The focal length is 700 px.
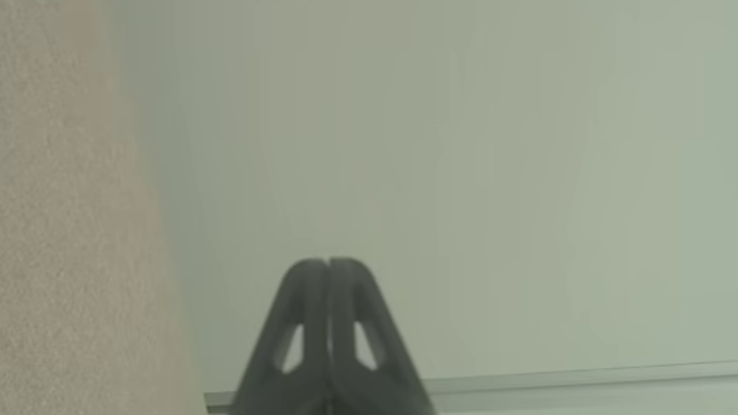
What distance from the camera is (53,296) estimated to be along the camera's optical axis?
292mm

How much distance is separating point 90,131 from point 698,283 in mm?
804

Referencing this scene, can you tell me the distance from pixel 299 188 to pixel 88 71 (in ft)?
1.59

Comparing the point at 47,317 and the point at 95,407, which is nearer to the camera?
the point at 47,317

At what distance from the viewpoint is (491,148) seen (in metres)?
0.83

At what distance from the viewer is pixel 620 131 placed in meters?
0.82

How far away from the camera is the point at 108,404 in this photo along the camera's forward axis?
33.9 cm

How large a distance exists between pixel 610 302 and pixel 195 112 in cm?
58.2

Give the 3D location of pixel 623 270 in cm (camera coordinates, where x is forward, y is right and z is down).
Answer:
(90.5, 32.6, 8.2)

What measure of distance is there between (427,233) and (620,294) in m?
0.27

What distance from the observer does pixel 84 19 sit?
14.61 inches

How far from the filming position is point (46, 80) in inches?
12.15

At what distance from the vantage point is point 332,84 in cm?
78.9

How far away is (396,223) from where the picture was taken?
87.3 cm

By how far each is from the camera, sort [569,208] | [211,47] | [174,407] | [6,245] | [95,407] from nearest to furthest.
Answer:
1. [6,245]
2. [95,407]
3. [174,407]
4. [211,47]
5. [569,208]

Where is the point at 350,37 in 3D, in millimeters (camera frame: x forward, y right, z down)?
(766, -20, -184)

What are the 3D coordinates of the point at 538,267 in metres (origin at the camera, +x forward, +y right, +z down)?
(0.906, 0.218, 0.079)

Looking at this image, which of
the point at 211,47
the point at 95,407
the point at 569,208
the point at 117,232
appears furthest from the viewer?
the point at 569,208

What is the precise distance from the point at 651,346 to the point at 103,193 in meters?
0.82

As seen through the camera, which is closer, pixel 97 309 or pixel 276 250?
pixel 97 309

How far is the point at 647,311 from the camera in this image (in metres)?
0.93

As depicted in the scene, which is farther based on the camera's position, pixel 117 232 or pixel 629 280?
pixel 629 280

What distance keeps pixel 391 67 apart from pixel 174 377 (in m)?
0.45
